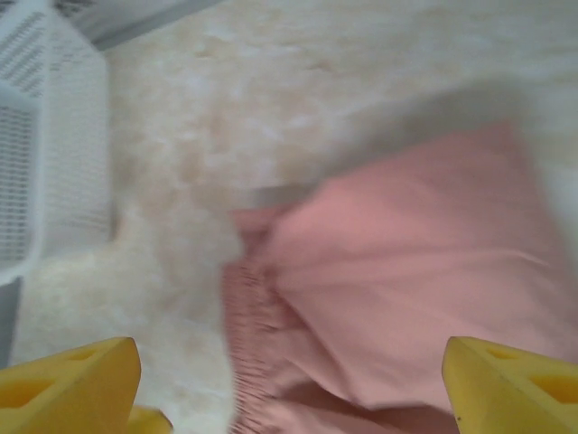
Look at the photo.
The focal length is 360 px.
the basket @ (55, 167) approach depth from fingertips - 29.4 centimetres
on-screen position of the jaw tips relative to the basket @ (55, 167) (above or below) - Below
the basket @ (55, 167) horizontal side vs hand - Left
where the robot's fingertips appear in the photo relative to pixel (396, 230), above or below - Below
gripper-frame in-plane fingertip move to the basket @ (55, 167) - Left: 24.8 centimetres; down: 4.0 centimetres
